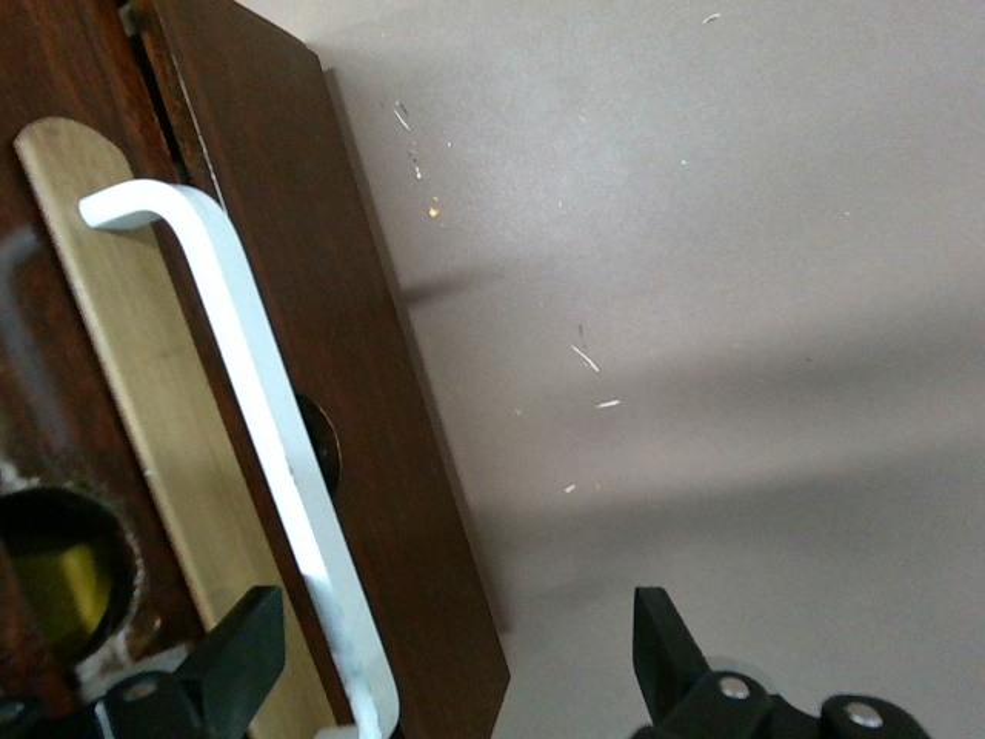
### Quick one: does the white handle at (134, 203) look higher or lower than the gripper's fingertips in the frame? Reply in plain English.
In the frame, the white handle at (134, 203) appears higher than the gripper's fingertips.

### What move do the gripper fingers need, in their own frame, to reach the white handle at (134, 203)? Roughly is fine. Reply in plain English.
0.07 m left, 0.10 m up and 0.02 m back, relative to the hand.

